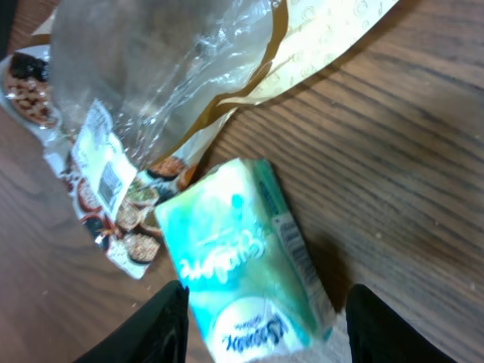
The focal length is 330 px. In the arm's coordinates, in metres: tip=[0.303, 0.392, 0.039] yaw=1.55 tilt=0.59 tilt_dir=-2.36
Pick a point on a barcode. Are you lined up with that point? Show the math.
Barcode: at (111, 185)
Going straight down, the gripper lands at: (322, 263)
Offset right in the picture ~ -0.094 m
Offset up in the picture ~ 0.030 m
Picture right, in the arm's axes = (cos(yaw), sin(yaw)) = (cos(1.55), sin(1.55)) = (0.021, 1.000)
Picture up, in the arm's axes = (-sin(yaw), cos(yaw)) = (-1.000, 0.021)
Move = offset right * picture right + offset up * picture up = -0.094 * (0.021, 1.000) + 0.030 * (-1.000, 0.021) = (-0.032, -0.093) m
New position = tip + move = (0.303, 0.392) + (-0.032, -0.093) = (0.271, 0.299) m
Length of the move = sqrt((-0.032)**2 + (-0.093)**2) = 0.098 m
Lined up (within 0.02 m)? 0.098 >= 0.02, so no
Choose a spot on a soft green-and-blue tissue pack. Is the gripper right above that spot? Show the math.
Soft green-and-blue tissue pack: at (261, 306)
Going straight down, the gripper lands at: (322, 263)
Offset right in the picture ~ -0.017 m
Offset up in the picture ~ -0.013 m
Picture right, in the arm's axes = (cos(yaw), sin(yaw)) = (cos(1.55), sin(1.55)) = (0.021, 1.000)
Picture up, in the arm's axes = (-sin(yaw), cos(yaw)) = (-1.000, 0.021)
Move = offset right * picture right + offset up * picture up = -0.017 * (0.021, 1.000) + (-0.013) * (-1.000, 0.021) = (0.013, -0.017) m
New position = tip + move = (0.303, 0.392) + (0.013, -0.017) = (0.316, 0.375) m
Length of the move = sqrt(0.013**2 + (-0.017)**2) = 0.021 m
Lined up (within 0.02 m)? 0.021 >= 0.02, so no
